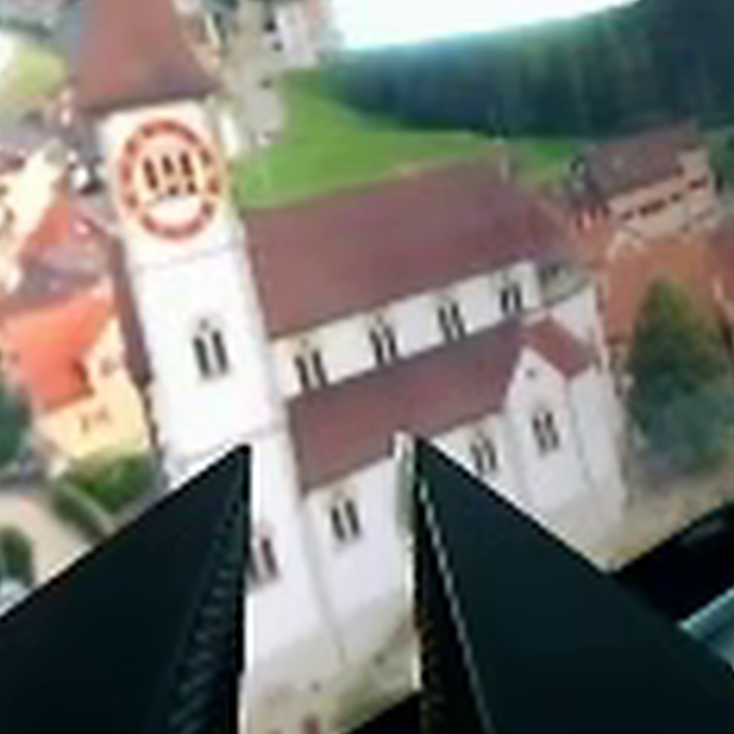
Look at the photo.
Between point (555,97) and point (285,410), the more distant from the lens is point (555,97).
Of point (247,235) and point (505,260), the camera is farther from point (505,260).
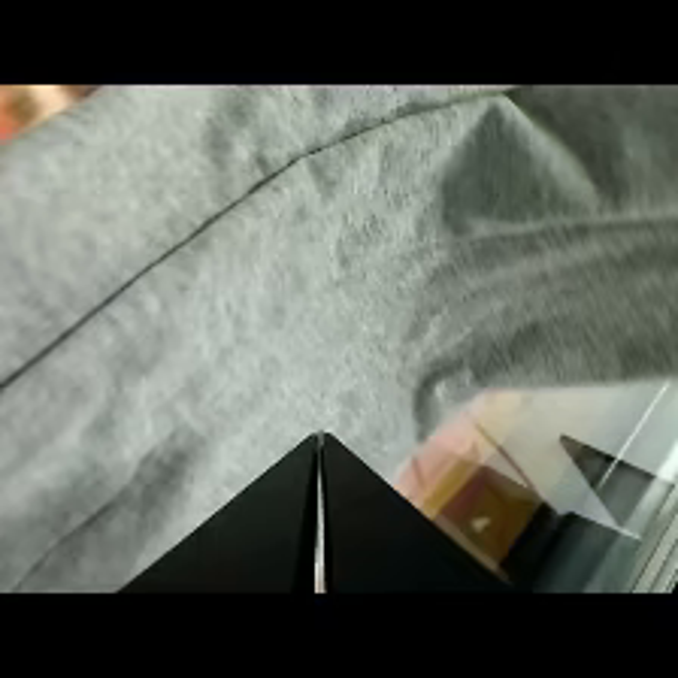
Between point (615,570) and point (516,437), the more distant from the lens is point (615,570).
